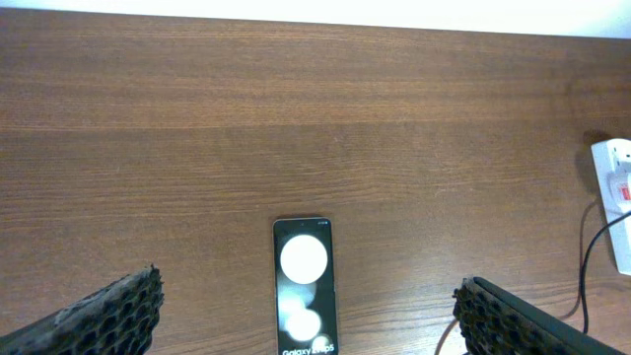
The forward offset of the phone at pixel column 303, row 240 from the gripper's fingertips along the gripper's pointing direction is 24.1 cm.
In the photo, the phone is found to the left of the gripper.
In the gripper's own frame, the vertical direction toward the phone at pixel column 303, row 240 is down.
